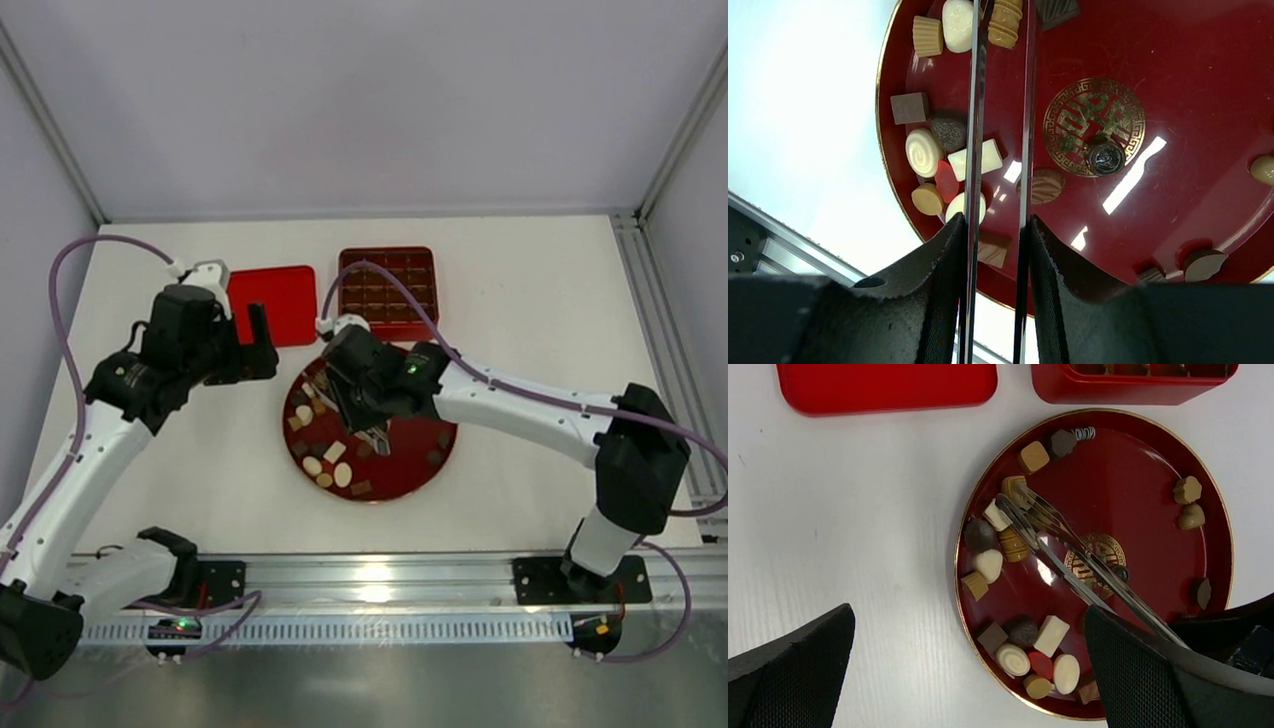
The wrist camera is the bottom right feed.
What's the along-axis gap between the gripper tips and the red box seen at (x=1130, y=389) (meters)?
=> 0.264 meters.
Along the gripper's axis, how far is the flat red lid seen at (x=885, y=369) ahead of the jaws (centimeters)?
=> 26.2 centimeters.
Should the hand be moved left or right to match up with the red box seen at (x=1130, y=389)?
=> Right.
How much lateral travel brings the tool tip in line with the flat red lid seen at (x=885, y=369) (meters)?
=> 0.075 meters left.
